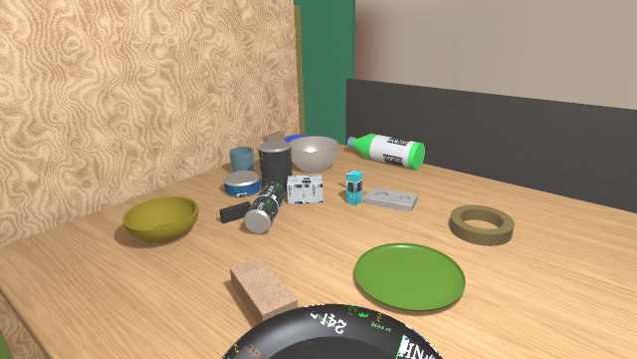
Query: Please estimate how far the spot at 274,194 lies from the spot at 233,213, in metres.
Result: around 0.091 metres
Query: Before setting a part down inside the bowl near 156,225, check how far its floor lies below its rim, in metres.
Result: around 0.044 metres
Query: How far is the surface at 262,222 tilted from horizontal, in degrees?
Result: around 90 degrees
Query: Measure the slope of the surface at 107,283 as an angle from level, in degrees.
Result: around 0 degrees
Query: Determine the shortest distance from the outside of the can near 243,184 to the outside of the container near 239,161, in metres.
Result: around 0.032 metres
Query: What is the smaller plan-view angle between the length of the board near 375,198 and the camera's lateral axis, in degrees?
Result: around 24 degrees
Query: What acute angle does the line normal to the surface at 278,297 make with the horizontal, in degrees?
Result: around 90 degrees
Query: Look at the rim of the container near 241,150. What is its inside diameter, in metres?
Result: around 0.055 metres
